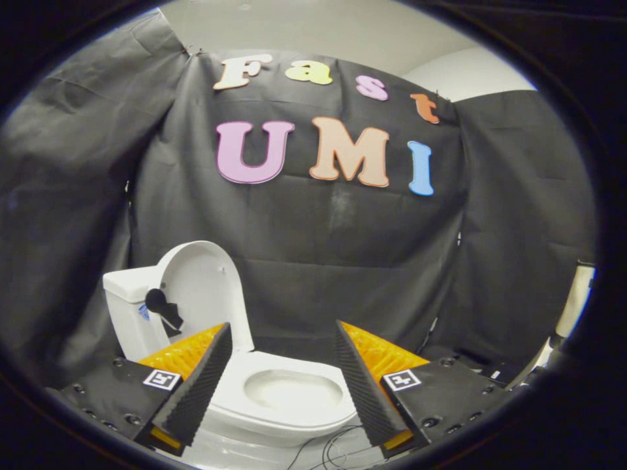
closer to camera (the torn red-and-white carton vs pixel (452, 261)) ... not found
tank in view ... yes
pixel (205, 146) z-depth ... 69 cm
pixel (437, 223) to pixel (426, 111) straight line ... 73 cm
